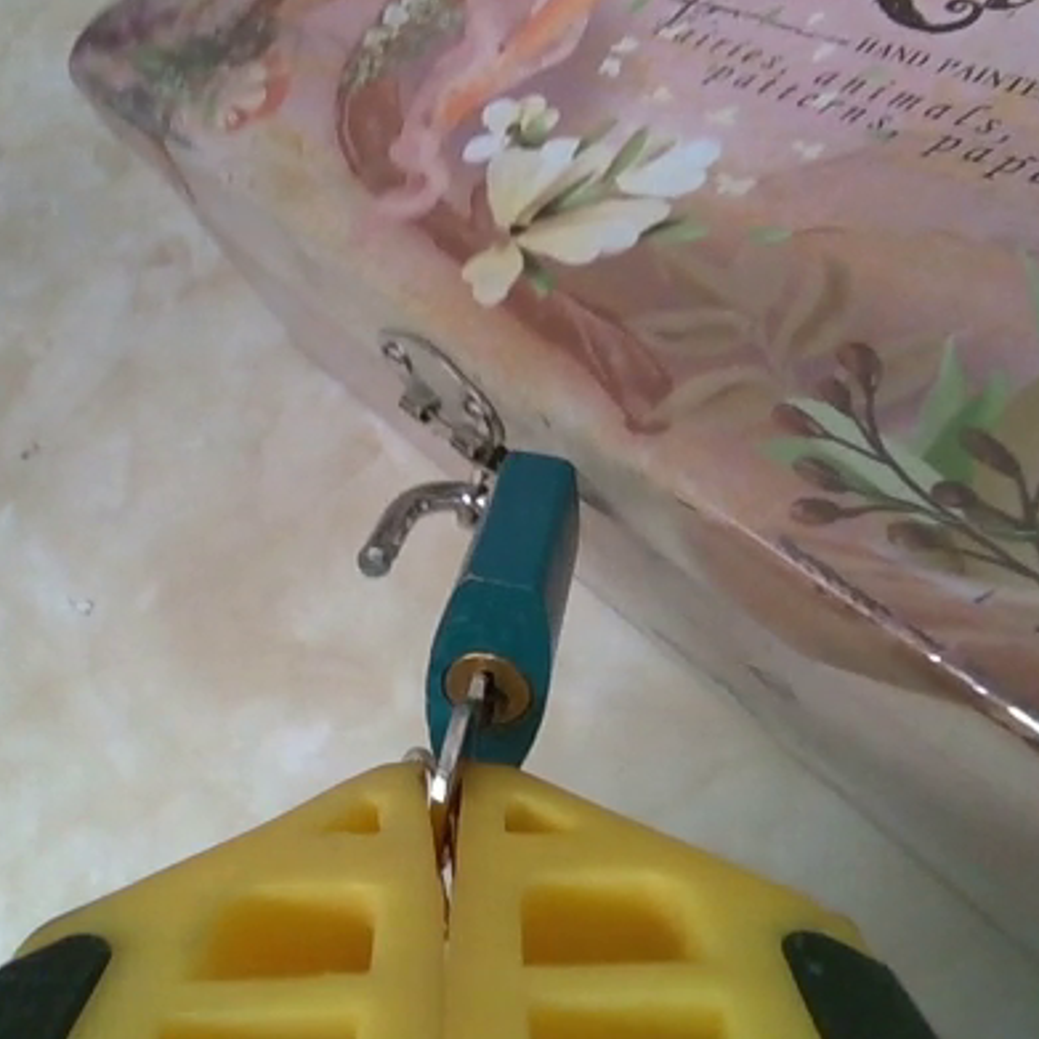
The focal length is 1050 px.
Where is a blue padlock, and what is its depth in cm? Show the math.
Location: (498, 607)
Opposite edges: (449, 596), (561, 618)
Apparent size = √((561 - 449)² + (618 - 596)²) = 114 px
True size ≈ 1.1 cm
Depth = focal length · true size / apparent size = 1050 · 1.1 / 114 = 10.1 cm
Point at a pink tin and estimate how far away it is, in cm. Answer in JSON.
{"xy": [856, 179], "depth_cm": 11.0}
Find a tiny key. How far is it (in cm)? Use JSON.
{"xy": [463, 732], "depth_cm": 9.0}
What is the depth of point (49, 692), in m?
0.22
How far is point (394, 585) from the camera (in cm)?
20.6
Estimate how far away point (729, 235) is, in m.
0.11
